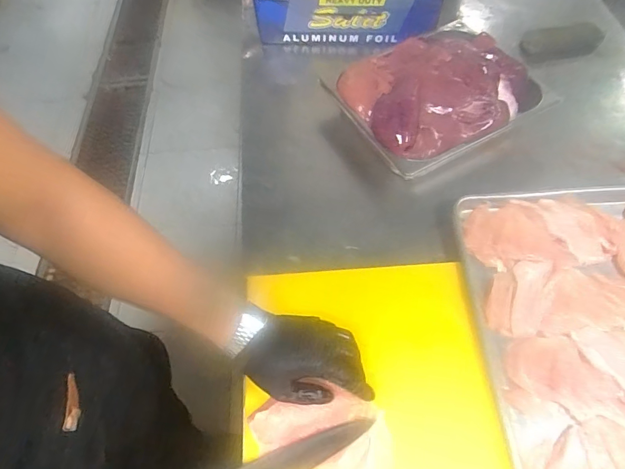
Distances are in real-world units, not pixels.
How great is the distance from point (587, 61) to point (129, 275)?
0.938 meters

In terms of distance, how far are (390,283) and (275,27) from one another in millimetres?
575

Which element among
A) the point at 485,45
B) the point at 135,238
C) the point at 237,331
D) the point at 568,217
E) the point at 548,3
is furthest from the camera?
the point at 548,3

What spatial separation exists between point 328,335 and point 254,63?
2.170 feet

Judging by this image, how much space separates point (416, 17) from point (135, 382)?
0.839m

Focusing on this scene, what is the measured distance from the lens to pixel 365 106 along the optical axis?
0.678 m

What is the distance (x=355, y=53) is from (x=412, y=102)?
0.844 feet

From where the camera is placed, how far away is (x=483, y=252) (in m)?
0.591

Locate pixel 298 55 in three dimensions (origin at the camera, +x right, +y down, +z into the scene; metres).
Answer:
(-0.031, -0.378, 0.869)

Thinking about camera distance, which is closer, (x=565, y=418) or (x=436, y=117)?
(x=565, y=418)

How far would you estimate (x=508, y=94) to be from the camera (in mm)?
697

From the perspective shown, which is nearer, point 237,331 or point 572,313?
point 237,331

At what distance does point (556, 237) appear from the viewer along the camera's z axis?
0.608 m

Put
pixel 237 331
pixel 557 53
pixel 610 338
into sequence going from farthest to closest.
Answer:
pixel 557 53, pixel 610 338, pixel 237 331

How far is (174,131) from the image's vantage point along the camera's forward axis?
1867 millimetres

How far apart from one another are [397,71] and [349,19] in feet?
0.681

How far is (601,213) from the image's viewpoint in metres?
0.629

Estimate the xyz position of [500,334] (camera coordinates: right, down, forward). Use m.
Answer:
(0.245, 0.130, 0.536)

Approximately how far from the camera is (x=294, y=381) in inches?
17.85

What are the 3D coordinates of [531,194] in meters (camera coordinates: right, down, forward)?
(0.337, -0.062, 0.631)

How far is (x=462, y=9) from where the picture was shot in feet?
3.142

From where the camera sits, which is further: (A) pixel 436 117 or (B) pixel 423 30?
(B) pixel 423 30

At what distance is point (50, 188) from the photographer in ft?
1.100
